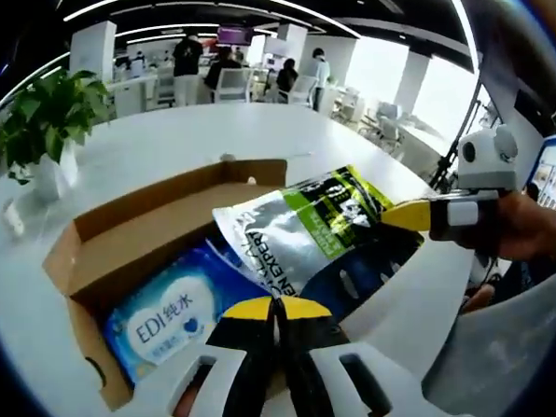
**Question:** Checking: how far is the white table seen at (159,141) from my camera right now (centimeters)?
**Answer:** 48.8 centimeters

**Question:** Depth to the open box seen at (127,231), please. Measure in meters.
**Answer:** 0.207 meters

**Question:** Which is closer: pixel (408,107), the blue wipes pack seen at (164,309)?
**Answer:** the blue wipes pack seen at (164,309)

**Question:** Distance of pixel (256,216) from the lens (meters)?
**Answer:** 0.152 meters

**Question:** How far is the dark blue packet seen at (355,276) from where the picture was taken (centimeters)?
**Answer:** 14.1 centimeters

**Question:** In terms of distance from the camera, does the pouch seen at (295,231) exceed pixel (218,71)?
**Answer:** no

